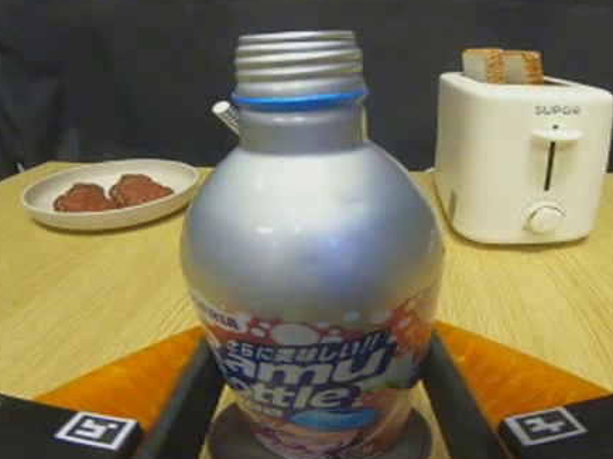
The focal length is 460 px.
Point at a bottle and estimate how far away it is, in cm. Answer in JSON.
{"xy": [311, 226], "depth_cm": 9.4}
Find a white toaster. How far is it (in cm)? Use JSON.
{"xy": [524, 132], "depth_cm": 35.6}
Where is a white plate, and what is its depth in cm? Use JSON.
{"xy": [173, 174], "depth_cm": 58.9}
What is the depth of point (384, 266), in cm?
9.6
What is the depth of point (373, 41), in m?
0.735
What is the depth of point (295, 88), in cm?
9.5
